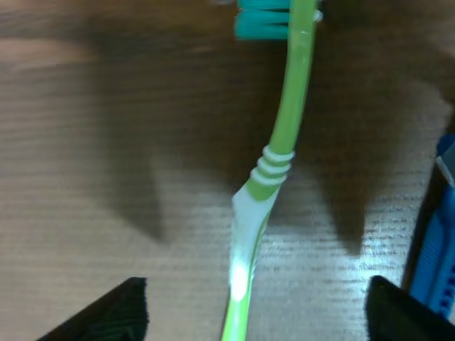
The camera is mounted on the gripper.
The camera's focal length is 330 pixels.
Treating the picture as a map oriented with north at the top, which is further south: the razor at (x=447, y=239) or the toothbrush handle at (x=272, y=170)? the razor
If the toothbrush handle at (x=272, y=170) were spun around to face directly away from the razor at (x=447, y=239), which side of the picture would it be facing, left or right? left
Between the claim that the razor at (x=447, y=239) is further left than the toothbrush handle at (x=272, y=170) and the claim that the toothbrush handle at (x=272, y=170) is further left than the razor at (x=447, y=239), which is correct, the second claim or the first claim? the second claim
